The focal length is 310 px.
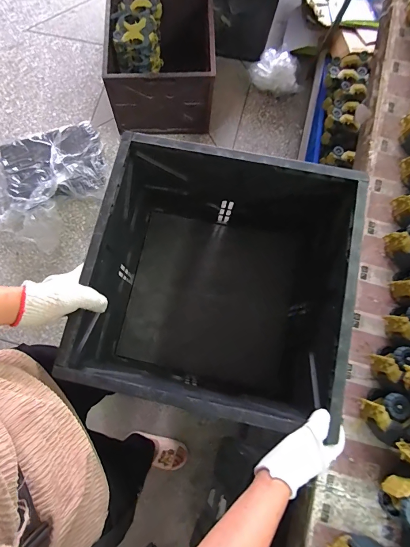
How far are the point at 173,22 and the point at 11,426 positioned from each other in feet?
5.372

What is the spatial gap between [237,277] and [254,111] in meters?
1.048

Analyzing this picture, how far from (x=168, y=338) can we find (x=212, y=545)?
0.438m

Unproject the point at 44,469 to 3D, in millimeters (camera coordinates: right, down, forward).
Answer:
(-181, 218, 329)

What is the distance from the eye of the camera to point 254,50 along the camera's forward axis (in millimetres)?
1440

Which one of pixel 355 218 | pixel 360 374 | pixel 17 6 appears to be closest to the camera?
pixel 355 218

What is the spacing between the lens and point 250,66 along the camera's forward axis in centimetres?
143.5

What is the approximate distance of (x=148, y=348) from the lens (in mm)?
741

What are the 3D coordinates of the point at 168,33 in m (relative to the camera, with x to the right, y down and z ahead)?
(-0.175, -1.090, 1.386)

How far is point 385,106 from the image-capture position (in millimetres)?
701

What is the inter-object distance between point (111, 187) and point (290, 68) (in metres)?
1.255

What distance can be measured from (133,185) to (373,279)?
0.508 metres

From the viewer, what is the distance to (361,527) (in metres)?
0.531

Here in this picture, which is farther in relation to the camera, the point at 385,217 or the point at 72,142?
the point at 72,142

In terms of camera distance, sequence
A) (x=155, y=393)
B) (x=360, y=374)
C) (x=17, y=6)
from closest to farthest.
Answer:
(x=155, y=393) → (x=360, y=374) → (x=17, y=6)

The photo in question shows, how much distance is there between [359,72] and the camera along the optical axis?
127.0cm

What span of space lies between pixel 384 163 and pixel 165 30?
1.244m

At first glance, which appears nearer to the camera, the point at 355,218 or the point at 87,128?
the point at 355,218

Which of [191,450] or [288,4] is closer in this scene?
[191,450]

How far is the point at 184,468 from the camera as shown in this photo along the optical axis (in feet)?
3.765

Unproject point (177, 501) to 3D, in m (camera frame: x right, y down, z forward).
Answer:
(-0.106, 0.806, 1.090)

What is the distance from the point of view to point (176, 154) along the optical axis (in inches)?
21.53

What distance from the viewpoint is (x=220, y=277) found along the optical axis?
77.3 centimetres
